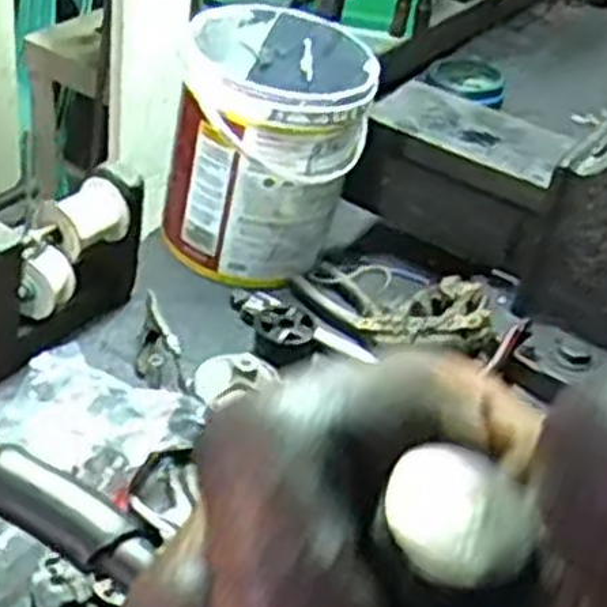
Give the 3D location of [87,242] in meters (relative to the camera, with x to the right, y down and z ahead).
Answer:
(-0.180, -0.050, 0.824)

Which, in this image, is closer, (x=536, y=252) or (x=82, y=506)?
(x=82, y=506)

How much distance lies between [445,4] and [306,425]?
1771 millimetres

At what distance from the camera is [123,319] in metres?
0.866

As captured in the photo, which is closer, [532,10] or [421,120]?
[421,120]

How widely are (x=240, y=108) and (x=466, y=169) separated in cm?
21.3

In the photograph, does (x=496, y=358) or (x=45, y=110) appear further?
(x=45, y=110)

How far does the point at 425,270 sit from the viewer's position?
3.288 feet

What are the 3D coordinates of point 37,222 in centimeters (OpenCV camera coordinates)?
(-21.0, -6.4, 77.6)

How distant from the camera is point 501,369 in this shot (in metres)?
0.884

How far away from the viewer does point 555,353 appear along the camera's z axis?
0.868m

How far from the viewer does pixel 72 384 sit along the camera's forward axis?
723 millimetres

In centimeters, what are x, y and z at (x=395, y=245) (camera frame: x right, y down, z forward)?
(9.2, -5.9, 102.7)

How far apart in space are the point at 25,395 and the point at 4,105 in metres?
0.682

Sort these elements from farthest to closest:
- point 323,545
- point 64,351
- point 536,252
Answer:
point 536,252 > point 64,351 > point 323,545

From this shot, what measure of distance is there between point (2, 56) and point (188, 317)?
569mm

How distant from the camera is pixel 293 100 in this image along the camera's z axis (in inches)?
32.37

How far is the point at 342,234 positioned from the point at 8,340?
366mm

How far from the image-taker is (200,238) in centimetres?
91.9

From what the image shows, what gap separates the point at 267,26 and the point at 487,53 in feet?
1.859

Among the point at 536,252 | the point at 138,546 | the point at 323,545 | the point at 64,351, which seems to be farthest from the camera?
the point at 536,252

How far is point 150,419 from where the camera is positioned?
28.15 inches

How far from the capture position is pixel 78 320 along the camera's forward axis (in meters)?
0.860
